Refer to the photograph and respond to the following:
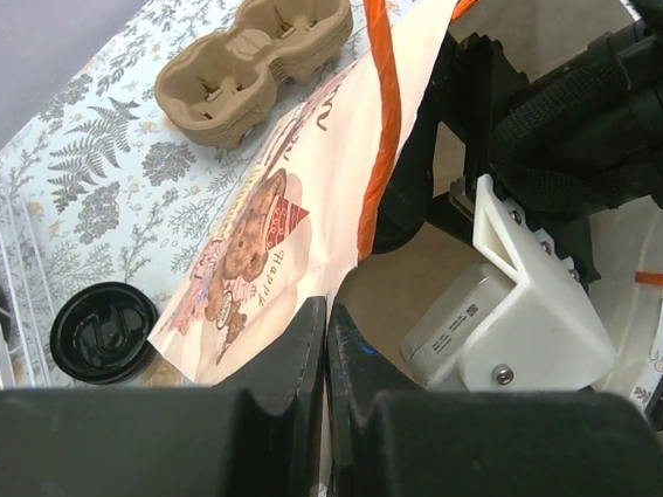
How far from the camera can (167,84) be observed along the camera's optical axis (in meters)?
0.45

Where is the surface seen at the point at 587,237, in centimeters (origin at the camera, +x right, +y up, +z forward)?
(10.4, 0.4, 18.4)

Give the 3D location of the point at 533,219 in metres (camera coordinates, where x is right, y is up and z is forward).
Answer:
(0.072, 0.010, 0.164)

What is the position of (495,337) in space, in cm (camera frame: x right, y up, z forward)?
(4.4, -2.4, 12.3)

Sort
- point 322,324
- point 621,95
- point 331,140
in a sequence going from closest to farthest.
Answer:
point 322,324 → point 621,95 → point 331,140

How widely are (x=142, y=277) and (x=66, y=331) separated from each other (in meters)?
0.08

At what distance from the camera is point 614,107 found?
0.482 feet

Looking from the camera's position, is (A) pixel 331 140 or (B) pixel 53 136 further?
(B) pixel 53 136

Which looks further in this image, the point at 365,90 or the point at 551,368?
the point at 365,90

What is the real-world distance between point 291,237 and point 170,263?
0.32 metres

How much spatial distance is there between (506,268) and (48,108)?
620mm

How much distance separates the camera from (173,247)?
0.46 metres

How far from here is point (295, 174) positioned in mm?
185

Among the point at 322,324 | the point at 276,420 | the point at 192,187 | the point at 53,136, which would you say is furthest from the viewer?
the point at 53,136

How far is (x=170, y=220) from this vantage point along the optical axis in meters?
0.47

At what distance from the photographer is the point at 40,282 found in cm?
46.8

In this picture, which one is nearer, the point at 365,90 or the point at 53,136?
the point at 365,90

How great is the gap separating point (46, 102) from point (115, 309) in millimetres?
332

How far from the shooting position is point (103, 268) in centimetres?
46.2

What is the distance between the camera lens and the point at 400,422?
0.102 feet

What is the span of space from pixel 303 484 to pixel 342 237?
0.300ft

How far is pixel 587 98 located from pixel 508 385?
0.10 metres

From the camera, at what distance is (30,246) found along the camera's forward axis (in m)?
0.49
